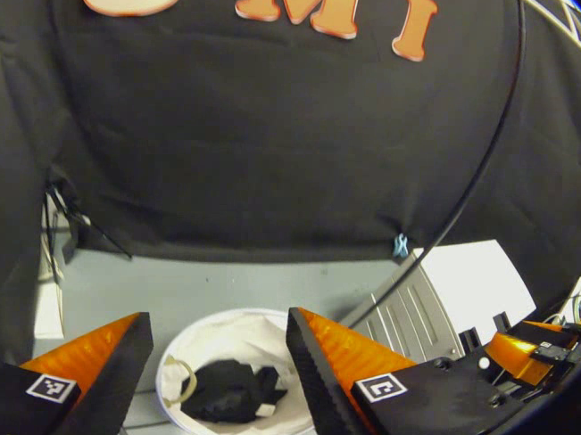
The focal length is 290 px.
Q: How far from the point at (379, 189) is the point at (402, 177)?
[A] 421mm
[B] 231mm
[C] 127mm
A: C
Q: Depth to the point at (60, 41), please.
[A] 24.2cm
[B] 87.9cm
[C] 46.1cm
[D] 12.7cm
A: C
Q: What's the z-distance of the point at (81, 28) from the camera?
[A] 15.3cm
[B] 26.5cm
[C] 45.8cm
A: C
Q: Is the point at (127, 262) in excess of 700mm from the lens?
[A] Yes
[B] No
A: A
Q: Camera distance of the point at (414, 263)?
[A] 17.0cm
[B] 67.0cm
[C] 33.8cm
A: B
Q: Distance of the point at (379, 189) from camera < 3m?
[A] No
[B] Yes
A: B
